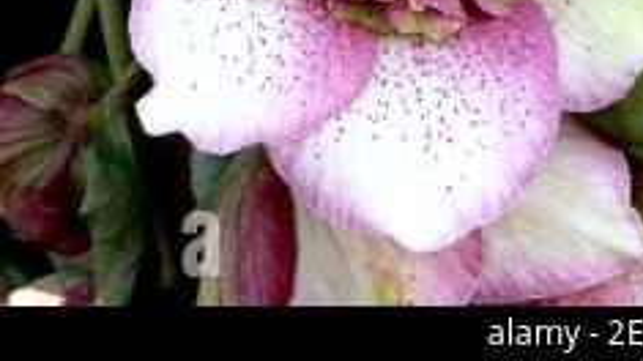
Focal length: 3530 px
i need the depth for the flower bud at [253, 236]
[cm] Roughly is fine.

About 35 centimetres

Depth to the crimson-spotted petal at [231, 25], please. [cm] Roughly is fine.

About 34 centimetres

